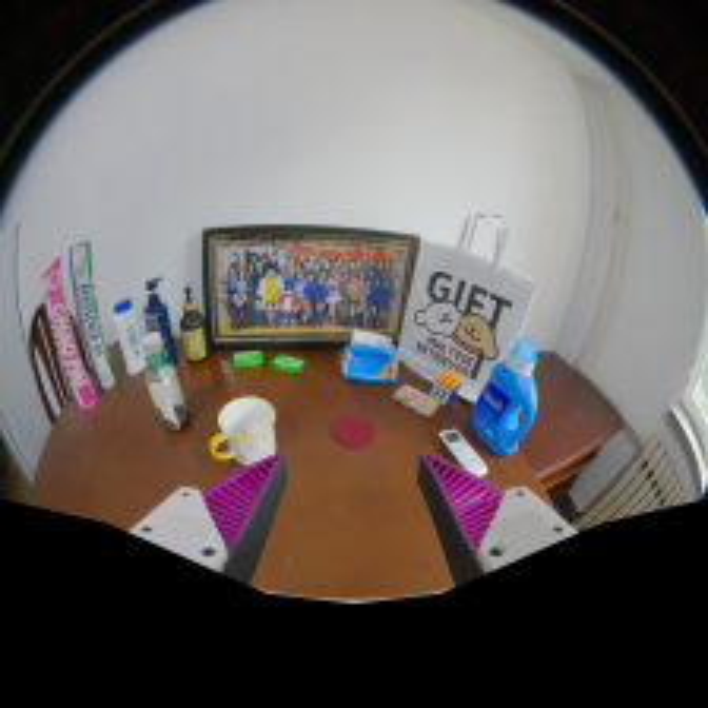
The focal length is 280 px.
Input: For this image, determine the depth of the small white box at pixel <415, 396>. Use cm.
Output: About 62.7 centimeters.
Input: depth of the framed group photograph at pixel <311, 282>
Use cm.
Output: That's 73.0 centimeters.
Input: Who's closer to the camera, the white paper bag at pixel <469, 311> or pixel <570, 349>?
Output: The closer one is the white paper bag at pixel <469, 311>.
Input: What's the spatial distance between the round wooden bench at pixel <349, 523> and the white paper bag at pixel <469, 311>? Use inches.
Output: approx 19.7 inches
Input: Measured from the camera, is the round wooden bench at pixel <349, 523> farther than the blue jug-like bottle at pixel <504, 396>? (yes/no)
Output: no
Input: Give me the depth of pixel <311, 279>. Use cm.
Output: 72.7 centimeters or so.
